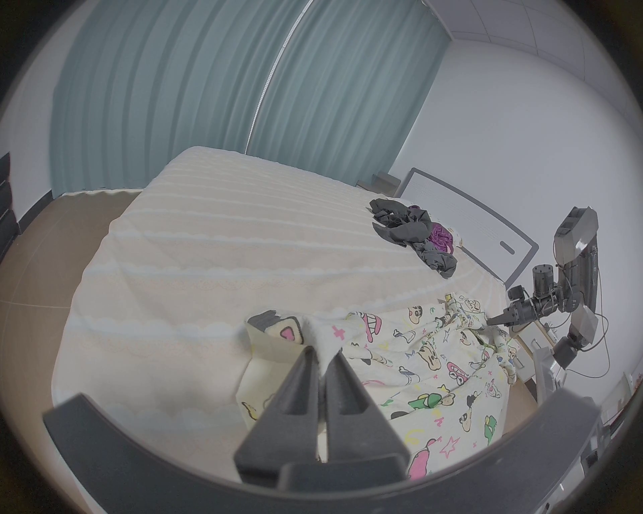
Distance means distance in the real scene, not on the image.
The distance separating the point at (183, 323) and the point at (208, 294) is roughly 42 mm.
The distance separating the point at (264, 118) and the point at (367, 137) is roughly 1037 mm.
The distance separating the point at (353, 115) and the point at (465, 178) is roughly 1185 mm.
